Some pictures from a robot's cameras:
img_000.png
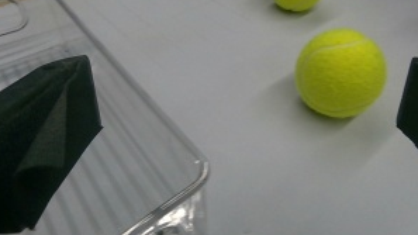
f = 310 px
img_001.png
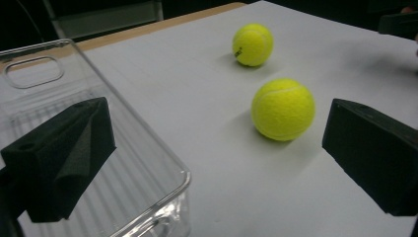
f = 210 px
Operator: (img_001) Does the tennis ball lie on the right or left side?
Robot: right
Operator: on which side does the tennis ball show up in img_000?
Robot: right
